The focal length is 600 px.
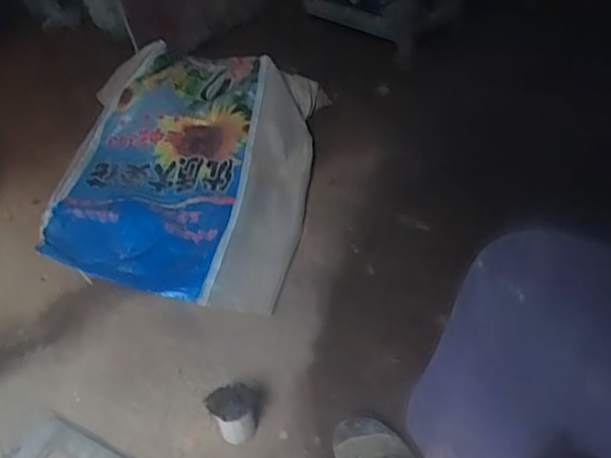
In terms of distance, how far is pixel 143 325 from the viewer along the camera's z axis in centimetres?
106.2

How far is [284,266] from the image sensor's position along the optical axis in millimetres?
1142

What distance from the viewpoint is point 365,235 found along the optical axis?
118.4cm

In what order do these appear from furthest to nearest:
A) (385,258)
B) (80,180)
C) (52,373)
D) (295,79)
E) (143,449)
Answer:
(295,79) → (80,180) → (385,258) → (52,373) → (143,449)

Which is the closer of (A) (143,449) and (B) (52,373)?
(A) (143,449)

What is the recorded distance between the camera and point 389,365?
1004 millimetres

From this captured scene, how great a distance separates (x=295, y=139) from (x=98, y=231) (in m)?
0.472

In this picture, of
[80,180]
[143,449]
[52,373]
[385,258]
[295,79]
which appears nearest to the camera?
[143,449]

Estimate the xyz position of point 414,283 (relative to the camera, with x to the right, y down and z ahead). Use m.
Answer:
(0.203, 0.101, 1.126)

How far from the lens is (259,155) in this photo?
1.295 meters

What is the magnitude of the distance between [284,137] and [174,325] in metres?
0.519

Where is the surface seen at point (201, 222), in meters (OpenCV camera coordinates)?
(-0.211, -0.013, 1.229)

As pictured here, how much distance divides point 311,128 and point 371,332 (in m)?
0.586

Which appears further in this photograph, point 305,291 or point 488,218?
point 488,218

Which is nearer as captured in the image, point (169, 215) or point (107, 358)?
point (107, 358)

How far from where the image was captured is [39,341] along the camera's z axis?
41.39 inches

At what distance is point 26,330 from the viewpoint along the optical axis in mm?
1066

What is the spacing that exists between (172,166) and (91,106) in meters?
0.413

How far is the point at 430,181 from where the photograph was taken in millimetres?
1228

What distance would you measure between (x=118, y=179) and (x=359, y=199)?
559 mm

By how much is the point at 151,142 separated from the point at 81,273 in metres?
0.397

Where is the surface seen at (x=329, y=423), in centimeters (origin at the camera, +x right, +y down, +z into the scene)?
(3.7, 30.3, 93.9)

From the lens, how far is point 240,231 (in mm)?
1177
